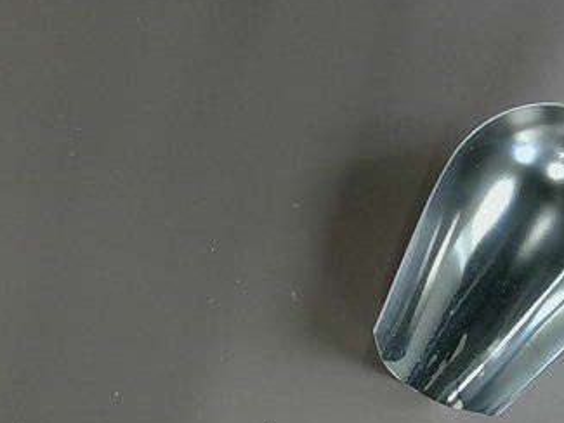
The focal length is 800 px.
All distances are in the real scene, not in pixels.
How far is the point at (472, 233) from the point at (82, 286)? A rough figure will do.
Around 180 millimetres
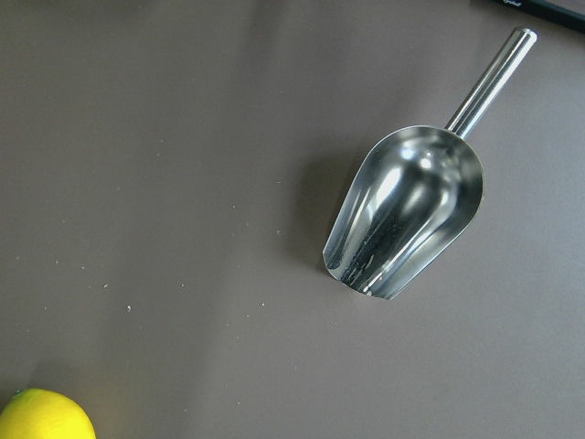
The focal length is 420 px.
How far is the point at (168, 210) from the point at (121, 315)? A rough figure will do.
Around 97 millimetres
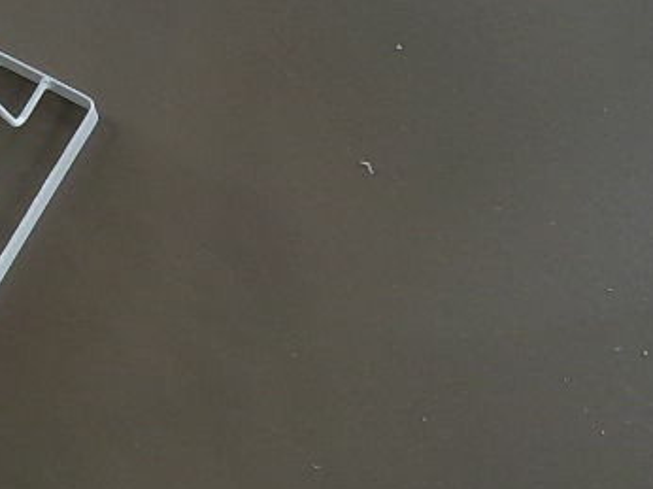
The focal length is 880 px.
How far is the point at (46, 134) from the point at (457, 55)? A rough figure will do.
Around 201 millimetres
